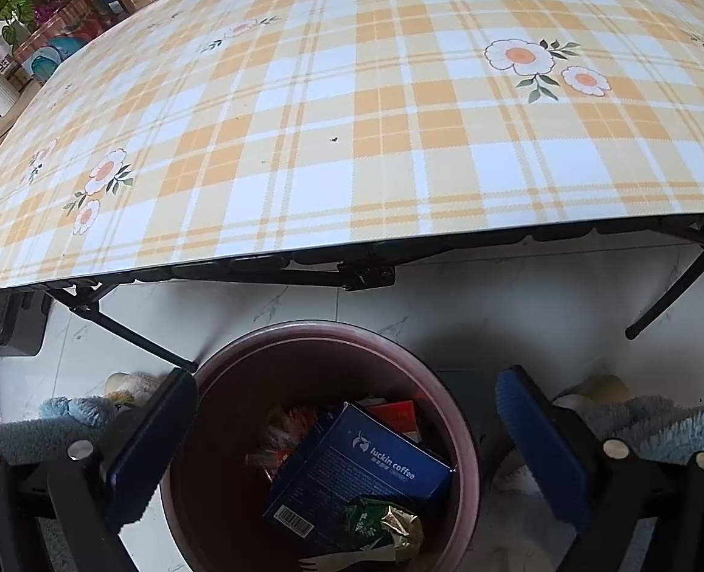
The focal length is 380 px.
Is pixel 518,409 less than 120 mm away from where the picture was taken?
Yes.
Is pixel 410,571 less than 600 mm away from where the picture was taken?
Yes.
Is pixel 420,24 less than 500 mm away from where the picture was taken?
Yes.
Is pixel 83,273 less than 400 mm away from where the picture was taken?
Yes.
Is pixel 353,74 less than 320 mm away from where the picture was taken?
Yes.
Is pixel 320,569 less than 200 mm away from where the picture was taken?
No.
